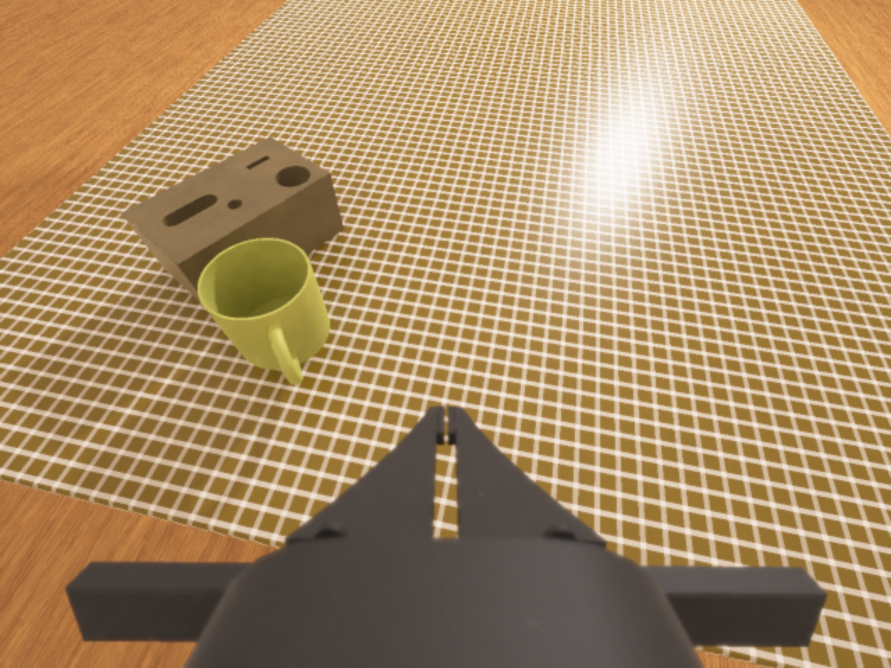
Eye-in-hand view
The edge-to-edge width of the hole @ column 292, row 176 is 3.4 cm.
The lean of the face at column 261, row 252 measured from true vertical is 0 degrees.
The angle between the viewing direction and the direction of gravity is 34 degrees.
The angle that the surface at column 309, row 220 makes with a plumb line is 0 degrees.
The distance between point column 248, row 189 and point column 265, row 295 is 10.2 cm.
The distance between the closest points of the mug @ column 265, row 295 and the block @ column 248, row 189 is 1.9 cm.
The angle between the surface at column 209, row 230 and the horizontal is 0 degrees.
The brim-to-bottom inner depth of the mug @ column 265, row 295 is 7.5 cm.
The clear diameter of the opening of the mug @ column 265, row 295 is 8.4 cm.
